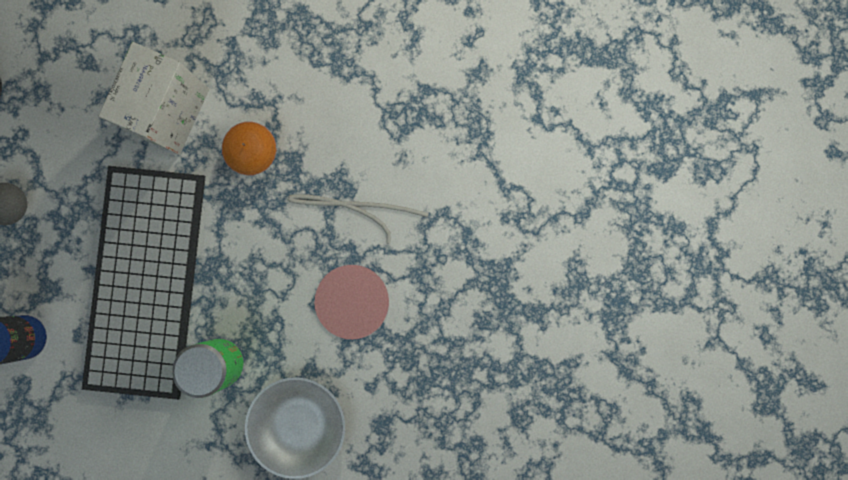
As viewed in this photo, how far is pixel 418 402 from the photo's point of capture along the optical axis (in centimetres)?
130.9

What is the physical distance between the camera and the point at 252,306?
4.313ft

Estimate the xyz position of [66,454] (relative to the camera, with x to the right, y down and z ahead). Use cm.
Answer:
(-47.8, 28.7, 130.6)

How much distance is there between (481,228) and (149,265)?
1.464 feet

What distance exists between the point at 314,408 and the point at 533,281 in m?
0.339

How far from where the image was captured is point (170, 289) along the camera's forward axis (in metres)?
1.302

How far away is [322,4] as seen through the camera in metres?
1.334

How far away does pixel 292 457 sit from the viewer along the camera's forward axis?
1297mm

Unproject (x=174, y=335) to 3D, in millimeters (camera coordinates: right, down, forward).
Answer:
(-332, 127, 1299)

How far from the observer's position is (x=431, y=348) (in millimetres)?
1312

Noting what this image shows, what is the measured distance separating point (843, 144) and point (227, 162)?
0.827 m

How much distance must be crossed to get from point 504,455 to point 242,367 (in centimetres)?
36.9

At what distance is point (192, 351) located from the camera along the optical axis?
1190mm

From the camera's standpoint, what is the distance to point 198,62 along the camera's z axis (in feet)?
4.363

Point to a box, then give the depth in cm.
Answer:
(154, 98), 116.5 cm
